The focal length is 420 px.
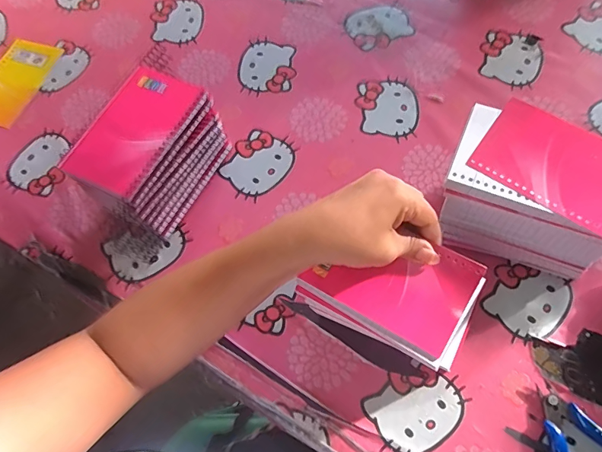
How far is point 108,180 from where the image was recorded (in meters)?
0.400

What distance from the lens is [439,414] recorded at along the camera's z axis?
36.1cm

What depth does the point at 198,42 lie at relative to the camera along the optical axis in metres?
0.590

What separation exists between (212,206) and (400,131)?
0.757 ft

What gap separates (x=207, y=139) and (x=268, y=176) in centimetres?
7.7

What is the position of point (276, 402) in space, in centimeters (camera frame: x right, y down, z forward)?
(-2.1, 16.2, 38.2)

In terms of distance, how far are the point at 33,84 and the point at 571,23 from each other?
688 millimetres

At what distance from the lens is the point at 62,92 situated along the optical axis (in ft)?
1.909

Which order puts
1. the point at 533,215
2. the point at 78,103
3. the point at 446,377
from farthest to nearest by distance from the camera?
the point at 78,103 > the point at 446,377 > the point at 533,215

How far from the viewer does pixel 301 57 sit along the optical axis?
0.554 metres

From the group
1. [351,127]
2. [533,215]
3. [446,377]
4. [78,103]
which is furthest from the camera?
[78,103]

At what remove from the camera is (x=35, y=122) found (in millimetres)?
556

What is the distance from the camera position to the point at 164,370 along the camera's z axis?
13.33 inches

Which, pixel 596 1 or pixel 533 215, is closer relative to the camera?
pixel 533 215

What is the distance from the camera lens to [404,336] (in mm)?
321

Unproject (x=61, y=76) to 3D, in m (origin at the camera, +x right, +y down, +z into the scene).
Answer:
(-0.312, -0.194, 0.595)

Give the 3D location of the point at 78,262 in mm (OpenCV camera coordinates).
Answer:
(-234, 41, 469)

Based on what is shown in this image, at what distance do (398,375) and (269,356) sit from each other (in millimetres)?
122

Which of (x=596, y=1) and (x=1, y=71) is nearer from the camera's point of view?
(x=596, y=1)

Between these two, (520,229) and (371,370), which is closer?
(520,229)

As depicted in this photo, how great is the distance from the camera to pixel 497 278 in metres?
0.404

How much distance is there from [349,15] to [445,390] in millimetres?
478

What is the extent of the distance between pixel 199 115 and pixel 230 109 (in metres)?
0.116
